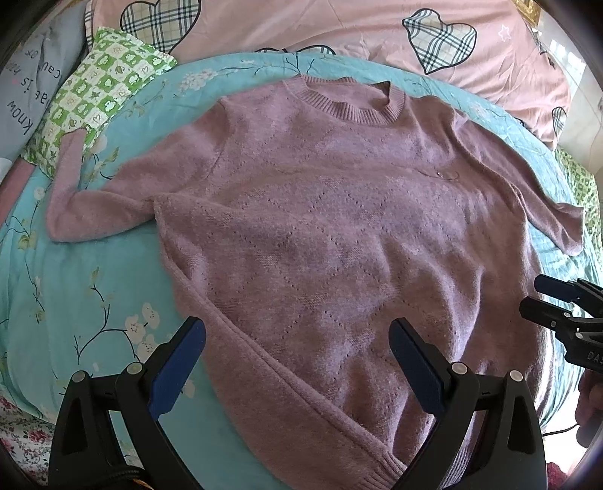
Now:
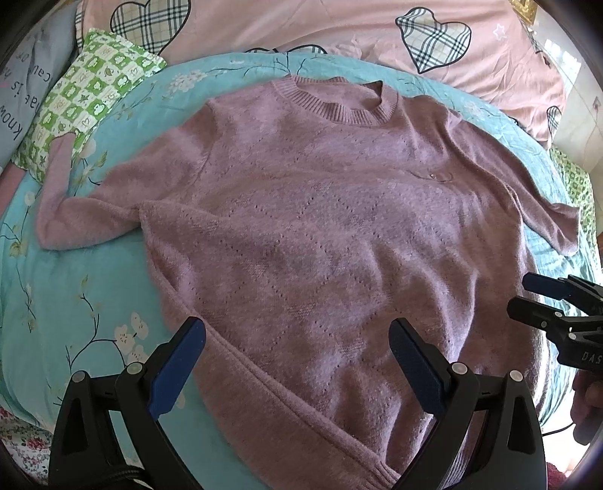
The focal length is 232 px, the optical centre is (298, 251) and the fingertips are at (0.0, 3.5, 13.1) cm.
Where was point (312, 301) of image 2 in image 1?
[323, 292]
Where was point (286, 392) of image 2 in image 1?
[297, 380]
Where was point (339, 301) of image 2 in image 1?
[349, 292]
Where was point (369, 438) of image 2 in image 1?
[377, 428]
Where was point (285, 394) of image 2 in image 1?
[296, 382]
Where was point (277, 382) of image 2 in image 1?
[288, 370]
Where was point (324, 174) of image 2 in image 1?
[335, 171]
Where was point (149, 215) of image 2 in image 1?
[164, 207]
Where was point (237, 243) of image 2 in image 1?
[251, 235]
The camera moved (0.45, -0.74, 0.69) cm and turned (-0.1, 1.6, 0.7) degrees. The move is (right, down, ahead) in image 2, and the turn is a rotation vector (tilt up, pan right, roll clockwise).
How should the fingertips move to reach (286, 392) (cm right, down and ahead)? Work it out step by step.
Match in image 1: (297, 380)
Lens distortion: too large to triangulate
Depth ≈ 15.1 cm
Right of the camera ≈ -0.8 cm
Down from the camera ≈ 10.6 cm
From the fingertips = (right, down, depth) - fingertips = (-0.8, 10.6, 15.1) - (0.0, 3.5, 13.1) = (-0.8, 7.1, 2.0) cm
If I closed now, would that point be between the fingertips? no
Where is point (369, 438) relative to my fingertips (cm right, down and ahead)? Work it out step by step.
Match in image 1: (377, 428)
Lens distortion: too large to triangulate
Depth ≈ 13.8 cm
Right of the camera ≈ 5.9 cm
Down from the camera ≈ 15.5 cm
From the fingertips = (right, down, depth) - fingertips = (5.9, 15.5, 13.8) - (0.0, 3.5, 13.1) = (5.9, 12.0, 0.7) cm
If I closed now, would that point be between the fingertips? no
